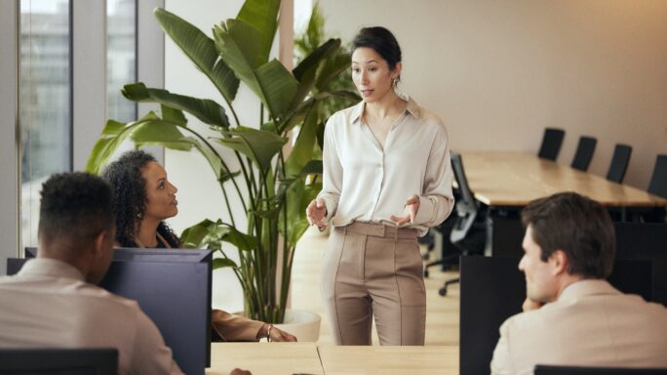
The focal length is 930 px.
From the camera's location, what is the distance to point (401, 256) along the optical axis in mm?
3250

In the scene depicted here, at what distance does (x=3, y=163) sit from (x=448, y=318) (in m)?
3.96

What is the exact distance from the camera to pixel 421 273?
3.31 m

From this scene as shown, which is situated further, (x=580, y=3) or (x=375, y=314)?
(x=580, y=3)

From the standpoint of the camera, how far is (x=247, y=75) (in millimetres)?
4203

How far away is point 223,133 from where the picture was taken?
14.0 feet

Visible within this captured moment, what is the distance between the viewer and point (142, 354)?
1.93 m

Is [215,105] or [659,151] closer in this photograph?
[215,105]

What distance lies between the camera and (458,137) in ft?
33.6

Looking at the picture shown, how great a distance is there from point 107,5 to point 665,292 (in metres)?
3.26

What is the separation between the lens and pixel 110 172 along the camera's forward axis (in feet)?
9.92

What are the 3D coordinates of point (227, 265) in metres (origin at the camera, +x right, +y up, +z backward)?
(-0.52, -0.38, -4.52)

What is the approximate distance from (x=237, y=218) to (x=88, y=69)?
108 centimetres

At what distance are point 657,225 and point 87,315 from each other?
174 cm

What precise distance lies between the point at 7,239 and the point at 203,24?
6.31 ft

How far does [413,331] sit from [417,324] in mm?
28

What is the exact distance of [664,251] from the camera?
109 inches

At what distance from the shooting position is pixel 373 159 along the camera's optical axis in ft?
10.9

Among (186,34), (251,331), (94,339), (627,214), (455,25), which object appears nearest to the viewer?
(94,339)

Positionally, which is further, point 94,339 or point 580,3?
point 580,3

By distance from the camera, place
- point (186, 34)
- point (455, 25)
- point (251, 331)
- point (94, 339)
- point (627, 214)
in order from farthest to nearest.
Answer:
point (455, 25), point (627, 214), point (186, 34), point (251, 331), point (94, 339)

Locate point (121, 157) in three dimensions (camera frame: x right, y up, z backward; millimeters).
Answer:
(-701, 98, -3064)

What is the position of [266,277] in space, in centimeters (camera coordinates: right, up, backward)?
(-34, -45, -466)
